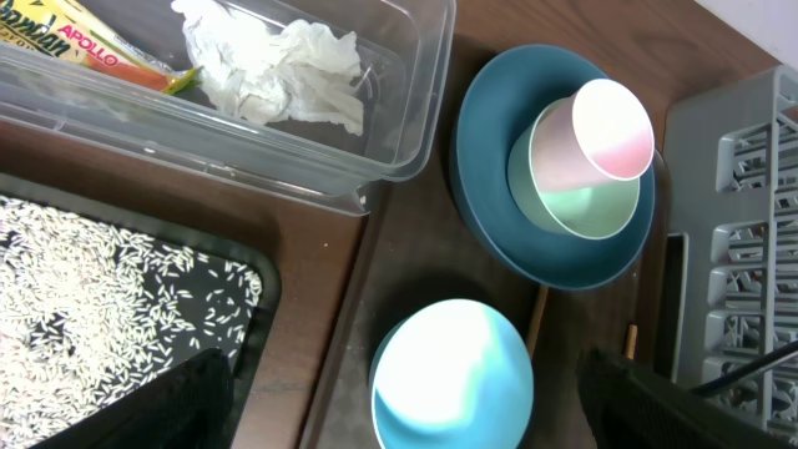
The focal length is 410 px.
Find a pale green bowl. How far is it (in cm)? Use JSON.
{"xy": [589, 212], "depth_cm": 34.2}
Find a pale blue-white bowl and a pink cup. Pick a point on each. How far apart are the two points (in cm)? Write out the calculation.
Pale blue-white bowl: pixel (450, 379), depth ≈ 31.0 cm
Pink cup: pixel (594, 135), depth ≈ 30.5 cm
Offset in the image plane ≈ 21.5 cm
Depth offset = 31.0 - 30.5 = 0.5 cm
Distance = √(offset in the image plane² + depth offset²) = √(21.5² + 0.5²) = 21.5 cm
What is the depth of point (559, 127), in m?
0.292
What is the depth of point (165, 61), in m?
0.261
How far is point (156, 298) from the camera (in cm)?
25.0
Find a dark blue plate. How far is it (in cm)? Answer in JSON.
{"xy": [536, 74], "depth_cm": 35.4}
